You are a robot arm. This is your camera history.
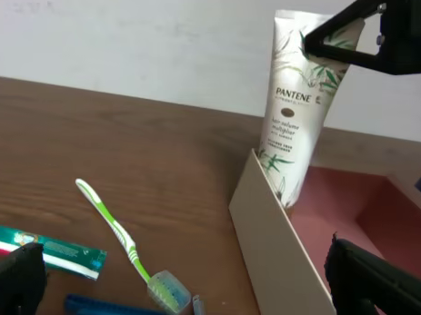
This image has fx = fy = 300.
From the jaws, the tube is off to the right as seen in the photo.
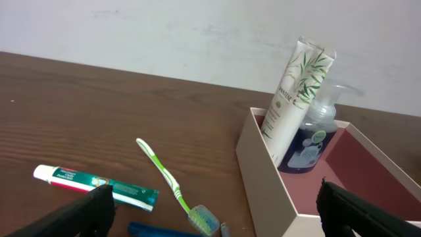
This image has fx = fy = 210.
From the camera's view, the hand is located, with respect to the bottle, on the left.
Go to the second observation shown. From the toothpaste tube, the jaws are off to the right as seen in the photo.
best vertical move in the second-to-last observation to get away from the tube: down
